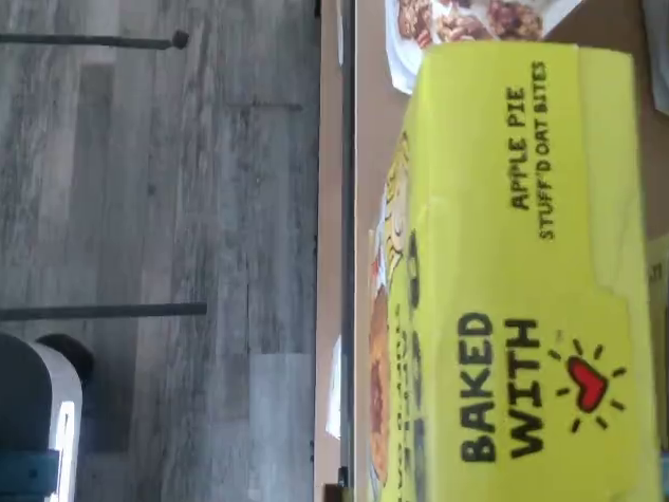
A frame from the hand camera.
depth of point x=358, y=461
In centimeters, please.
26.7

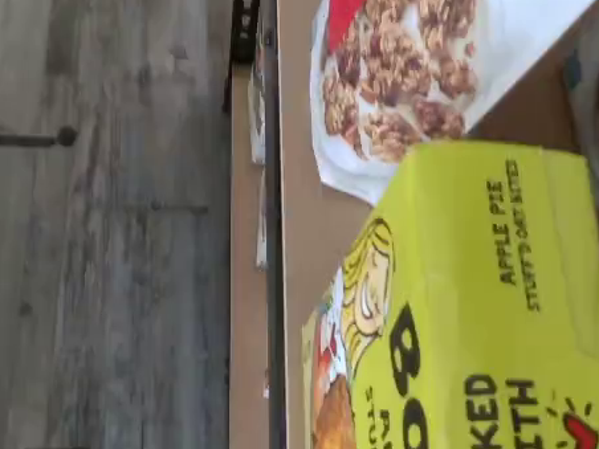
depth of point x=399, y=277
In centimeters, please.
20.8

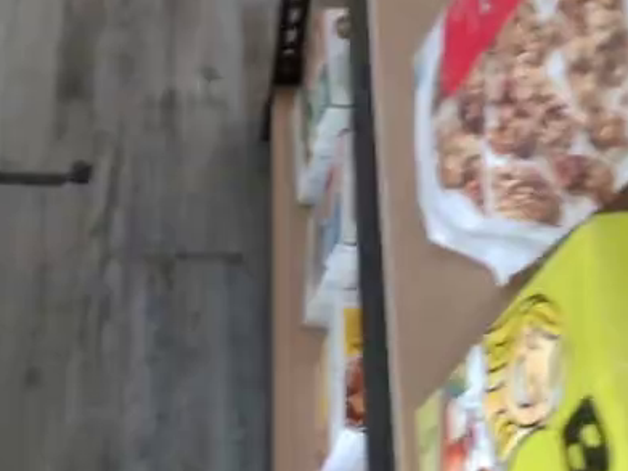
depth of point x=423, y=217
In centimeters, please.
40.3

